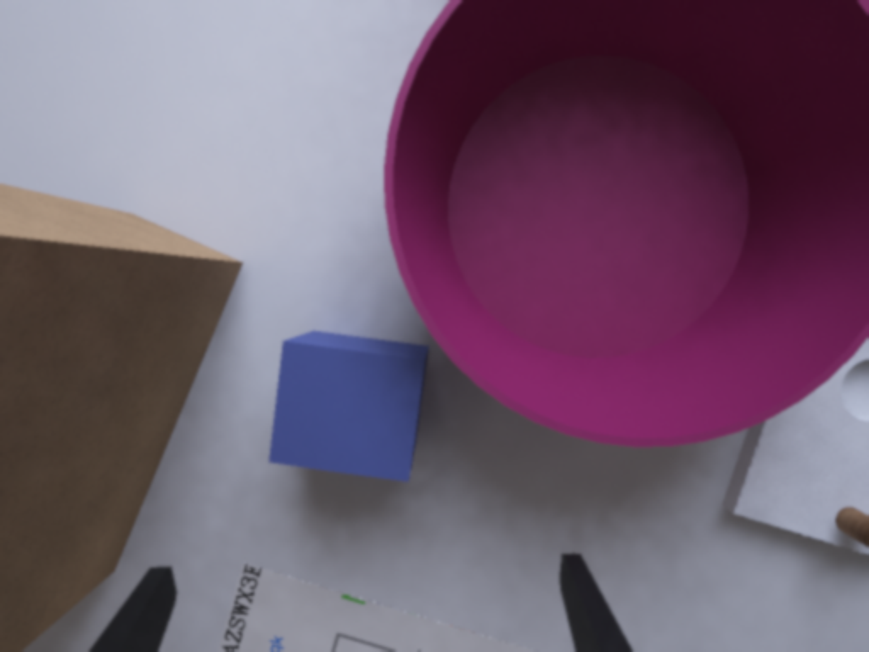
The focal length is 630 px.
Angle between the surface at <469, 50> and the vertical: 14°
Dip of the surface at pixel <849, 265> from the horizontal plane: 77°
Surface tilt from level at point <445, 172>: 73°
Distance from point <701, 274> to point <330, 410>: 0.142 metres
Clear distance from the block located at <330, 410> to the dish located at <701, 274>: 0.011 metres
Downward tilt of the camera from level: 86°
